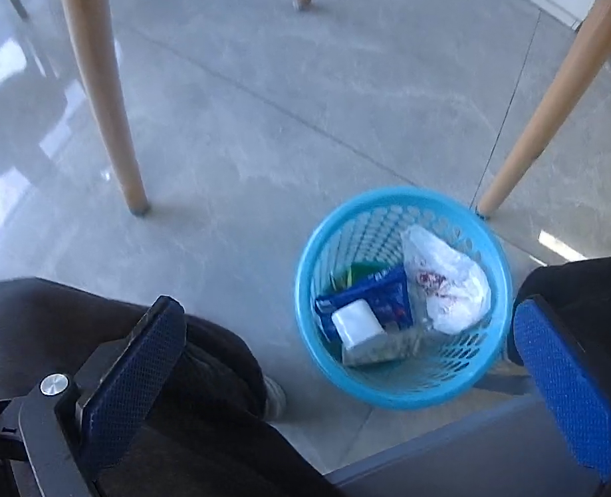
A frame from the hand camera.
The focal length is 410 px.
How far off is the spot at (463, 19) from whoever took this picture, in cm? 94.0 centimetres
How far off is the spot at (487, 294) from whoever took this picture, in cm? 48.0 centimetres
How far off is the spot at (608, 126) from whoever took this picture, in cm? 87.8 centimetres
